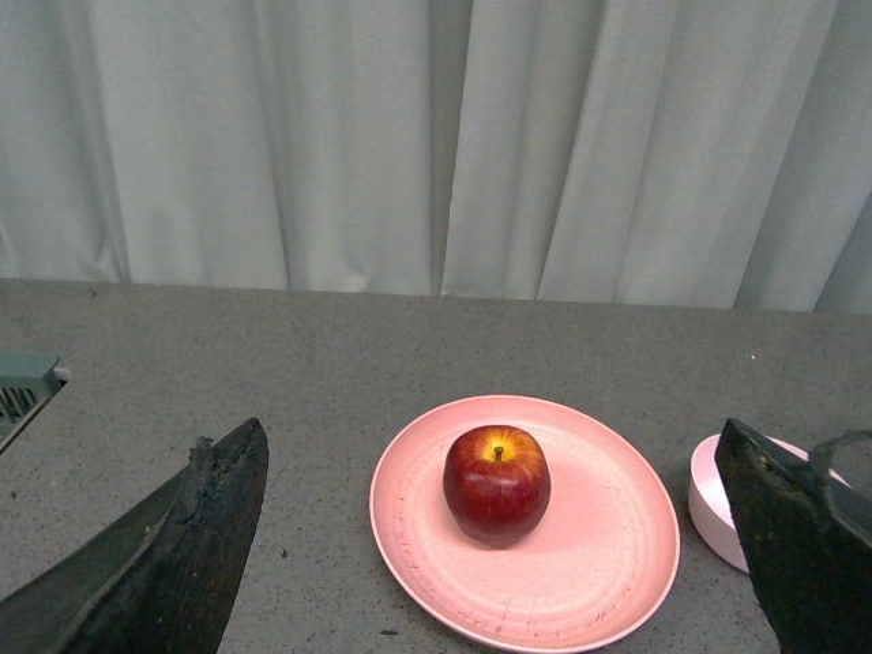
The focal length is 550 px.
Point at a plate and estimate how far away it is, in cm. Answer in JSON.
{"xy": [579, 585], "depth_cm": 37.6}
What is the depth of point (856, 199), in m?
0.640
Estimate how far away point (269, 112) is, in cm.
60.3
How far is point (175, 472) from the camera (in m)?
0.452
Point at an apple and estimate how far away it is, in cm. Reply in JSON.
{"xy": [495, 477], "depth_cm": 36.5}
